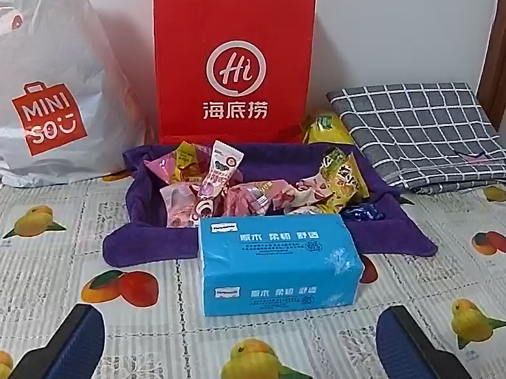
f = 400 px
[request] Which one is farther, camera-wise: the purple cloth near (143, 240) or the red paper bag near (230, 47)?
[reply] red paper bag
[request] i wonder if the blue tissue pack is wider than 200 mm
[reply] no
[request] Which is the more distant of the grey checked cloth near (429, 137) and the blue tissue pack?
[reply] grey checked cloth
